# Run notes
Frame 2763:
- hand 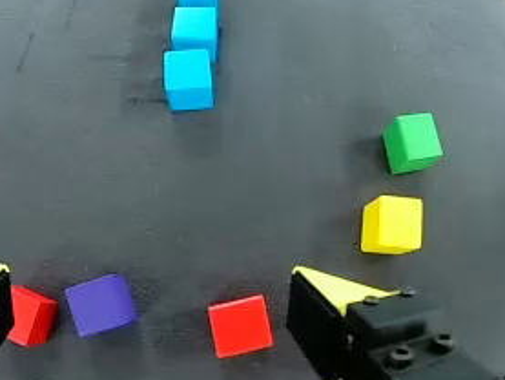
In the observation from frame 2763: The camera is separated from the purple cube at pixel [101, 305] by 8 inches.
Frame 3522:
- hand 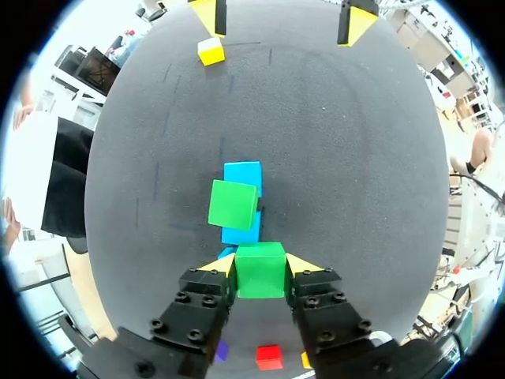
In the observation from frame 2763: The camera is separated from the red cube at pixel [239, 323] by 8 inches.
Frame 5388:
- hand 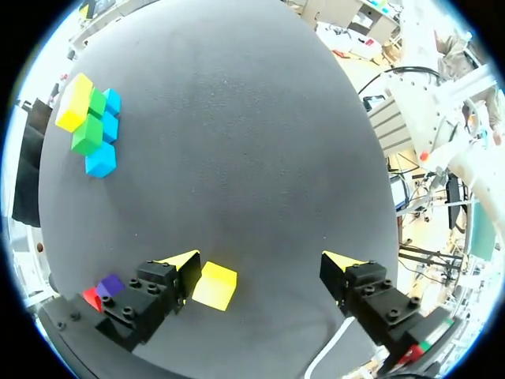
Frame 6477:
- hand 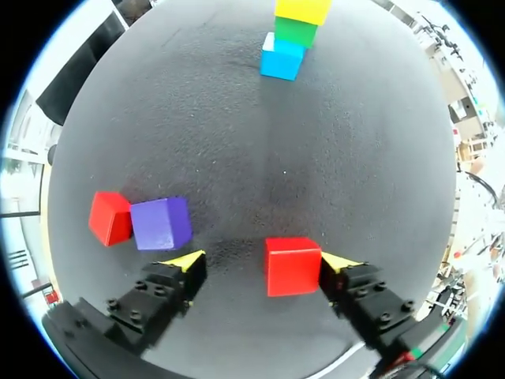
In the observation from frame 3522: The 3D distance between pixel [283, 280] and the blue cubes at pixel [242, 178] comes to 3 inches.
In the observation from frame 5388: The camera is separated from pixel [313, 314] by 6 inches.
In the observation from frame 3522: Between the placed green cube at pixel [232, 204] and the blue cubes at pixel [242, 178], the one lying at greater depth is the blue cubes.
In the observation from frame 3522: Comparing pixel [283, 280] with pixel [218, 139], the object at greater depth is pixel [218, 139].
